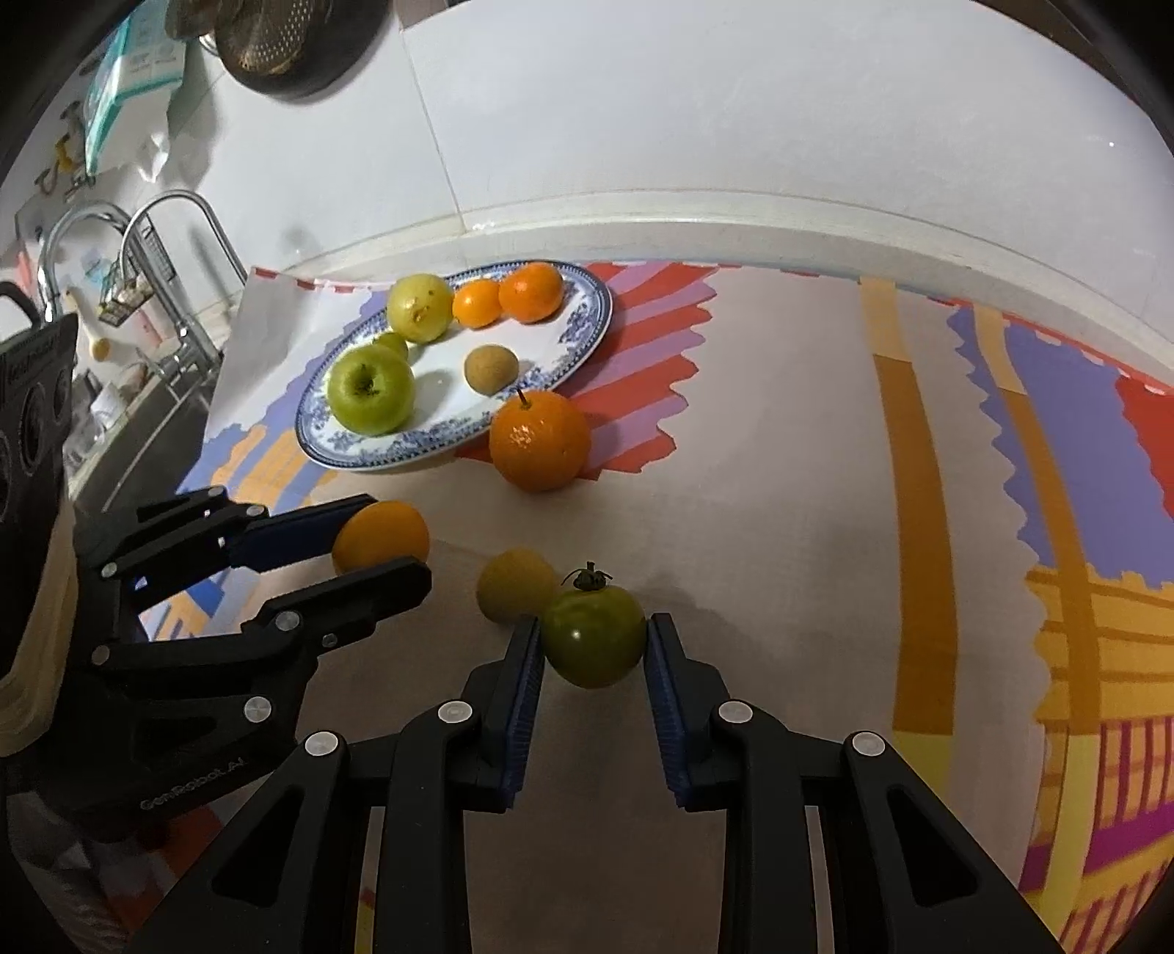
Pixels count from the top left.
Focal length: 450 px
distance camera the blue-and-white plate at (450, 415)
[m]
approx. 0.226 meters

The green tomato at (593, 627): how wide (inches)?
approx. 1.0 inches

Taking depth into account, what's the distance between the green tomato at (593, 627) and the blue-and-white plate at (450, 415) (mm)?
approx. 161 millimeters

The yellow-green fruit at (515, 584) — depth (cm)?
approx. 13.8 centimeters

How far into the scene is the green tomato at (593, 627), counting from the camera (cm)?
approx. 10.6 centimeters

